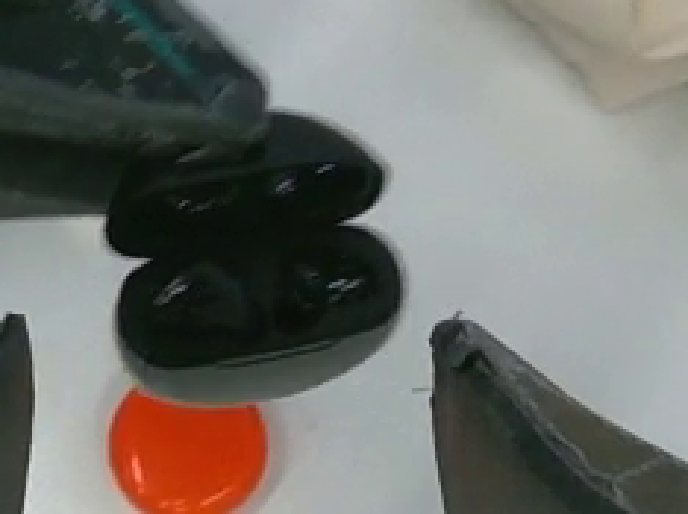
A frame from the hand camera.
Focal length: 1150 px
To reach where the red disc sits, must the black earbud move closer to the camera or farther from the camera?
farther
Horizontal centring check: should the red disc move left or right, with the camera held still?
right
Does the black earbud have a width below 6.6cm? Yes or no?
yes
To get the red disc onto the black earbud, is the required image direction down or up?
up
